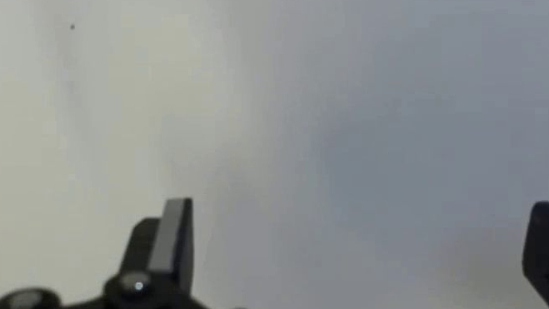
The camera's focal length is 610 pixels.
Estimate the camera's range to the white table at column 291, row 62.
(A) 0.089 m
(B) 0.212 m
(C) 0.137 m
(B)
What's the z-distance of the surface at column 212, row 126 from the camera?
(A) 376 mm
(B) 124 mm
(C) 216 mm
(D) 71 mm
(C)
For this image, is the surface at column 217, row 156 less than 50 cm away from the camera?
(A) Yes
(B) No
(A)
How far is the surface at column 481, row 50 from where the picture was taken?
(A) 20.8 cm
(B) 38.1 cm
(A)
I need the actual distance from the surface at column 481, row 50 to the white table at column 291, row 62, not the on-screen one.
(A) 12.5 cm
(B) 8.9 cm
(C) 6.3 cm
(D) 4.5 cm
(C)
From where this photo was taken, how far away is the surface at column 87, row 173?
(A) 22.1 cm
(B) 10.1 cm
(A)
